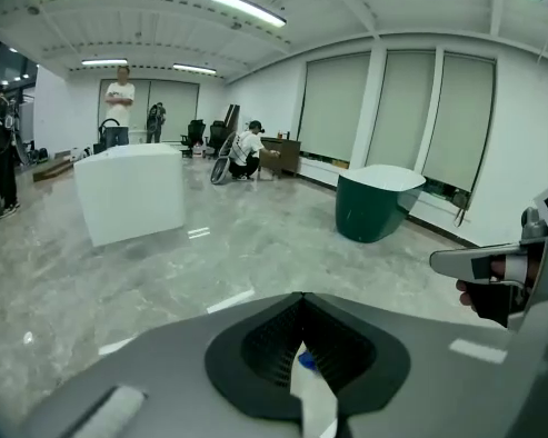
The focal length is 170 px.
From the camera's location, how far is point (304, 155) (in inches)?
134.99

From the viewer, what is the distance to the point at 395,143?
6.371 feet

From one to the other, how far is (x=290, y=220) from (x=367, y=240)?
0.721m

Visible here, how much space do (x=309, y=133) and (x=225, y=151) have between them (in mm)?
1751

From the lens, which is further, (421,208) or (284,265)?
(421,208)

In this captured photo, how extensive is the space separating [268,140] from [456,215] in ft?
10.949

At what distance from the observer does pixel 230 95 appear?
5211 millimetres

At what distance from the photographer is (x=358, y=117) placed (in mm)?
2283

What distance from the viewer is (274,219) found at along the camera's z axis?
5.124ft

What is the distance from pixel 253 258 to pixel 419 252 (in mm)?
1453

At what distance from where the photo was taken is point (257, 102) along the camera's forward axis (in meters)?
4.116

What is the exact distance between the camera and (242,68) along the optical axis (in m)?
3.861

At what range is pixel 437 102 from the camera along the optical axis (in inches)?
49.87

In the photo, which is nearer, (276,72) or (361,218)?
(361,218)

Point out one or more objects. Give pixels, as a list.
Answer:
- white block (129, 191)

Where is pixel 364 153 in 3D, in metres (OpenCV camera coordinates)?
(1.398, -1.040, 2.290)

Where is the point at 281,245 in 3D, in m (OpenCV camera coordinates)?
(0.054, 0.189, 1.207)
